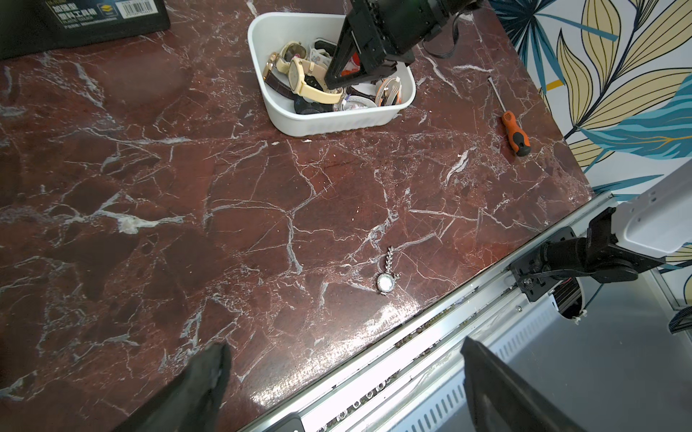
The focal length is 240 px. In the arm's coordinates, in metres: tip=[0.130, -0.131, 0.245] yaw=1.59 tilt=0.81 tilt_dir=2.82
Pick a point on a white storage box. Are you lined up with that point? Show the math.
White storage box: at (275, 29)
Spot straight below the gripper: (284, 309)
Gap right in the image ~ -0.041 m
Gap up in the image ~ 0.369 m
Image right, in the arm's axes = (cos(yaw), sin(yaw)) = (cos(1.59), sin(1.59)) = (-0.019, 1.000)
Image up, in the arm's axes = (-sin(yaw), cos(yaw)) = (-1.000, -0.019)
Move = gap right * image right + gap up * image up = -0.041 * (-0.019, 1.000) + 0.369 * (-1.000, -0.019) = (-0.368, -0.048) m
New position = tip + move = (0.130, -0.131) + (-0.368, -0.048) = (-0.238, -0.179) m
Length of the move = sqrt((-0.368)**2 + (-0.048)**2) = 0.371 m
Lined up (within 0.02 m)? 0.371 >= 0.02, so no
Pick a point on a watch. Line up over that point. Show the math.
Watch: at (304, 68)
Spot straight below the gripper: (284, 309)
Gap right in the image ~ 0.005 m
Gap up in the image ~ 0.327 m
Image right, in the arm's axes = (cos(yaw), sin(yaw)) = (cos(1.59), sin(1.59)) = (-0.019, 1.000)
Image up, in the arm's axes = (-sin(yaw), cos(yaw)) = (-1.000, -0.019)
Move = gap right * image right + gap up * image up = 0.005 * (-0.019, 1.000) + 0.327 * (-1.000, -0.019) = (-0.327, -0.001) m
New position = tip + move = (0.130, -0.131) + (-0.327, -0.001) = (-0.197, -0.132) m
Length of the move = sqrt((-0.327)**2 + (-0.001)**2) = 0.327 m
Lined up already (within 0.02 m)? 0.327 >= 0.02, so no
